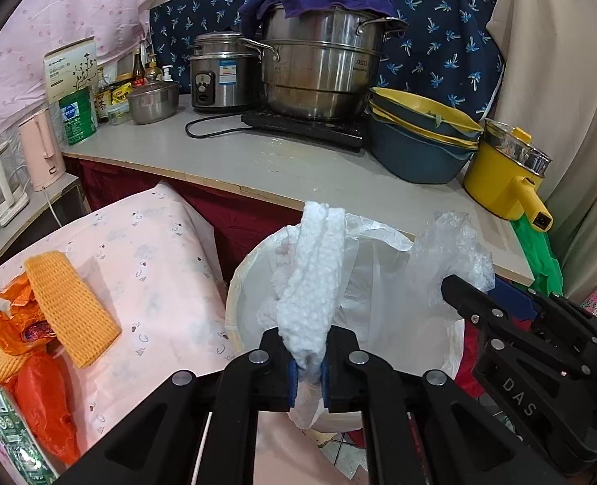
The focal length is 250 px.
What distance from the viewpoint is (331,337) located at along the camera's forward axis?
3.58 inches

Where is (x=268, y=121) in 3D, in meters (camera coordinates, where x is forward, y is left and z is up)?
(0.496, 0.067, 0.260)

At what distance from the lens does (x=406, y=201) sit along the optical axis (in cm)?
37.0

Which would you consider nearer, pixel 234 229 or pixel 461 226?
pixel 461 226

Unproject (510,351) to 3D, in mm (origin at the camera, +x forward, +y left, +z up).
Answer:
(66, -84, -44)

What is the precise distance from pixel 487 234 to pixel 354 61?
41.2cm

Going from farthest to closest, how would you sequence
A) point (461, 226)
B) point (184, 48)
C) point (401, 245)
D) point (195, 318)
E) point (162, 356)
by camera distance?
point (184, 48), point (401, 245), point (195, 318), point (162, 356), point (461, 226)

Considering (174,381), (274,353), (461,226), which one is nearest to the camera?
(174,381)

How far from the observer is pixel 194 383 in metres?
0.063

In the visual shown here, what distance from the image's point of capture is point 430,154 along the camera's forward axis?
35.9 cm

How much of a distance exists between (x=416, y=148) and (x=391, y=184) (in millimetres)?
80

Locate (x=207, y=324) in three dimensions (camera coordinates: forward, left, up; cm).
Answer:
(22.5, 9.0, -8.0)

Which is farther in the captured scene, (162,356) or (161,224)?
(161,224)

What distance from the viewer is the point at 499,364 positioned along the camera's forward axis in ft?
0.207

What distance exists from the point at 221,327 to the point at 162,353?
0.066 m

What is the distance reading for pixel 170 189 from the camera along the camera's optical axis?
0.429 meters

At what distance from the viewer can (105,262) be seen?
269mm

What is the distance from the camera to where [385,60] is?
2.042ft

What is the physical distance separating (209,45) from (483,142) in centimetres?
72.3

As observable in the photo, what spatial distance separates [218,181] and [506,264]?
1.522ft

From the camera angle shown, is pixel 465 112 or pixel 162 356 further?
pixel 465 112

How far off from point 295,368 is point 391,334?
1.081 ft

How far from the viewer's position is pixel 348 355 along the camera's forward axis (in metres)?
0.079
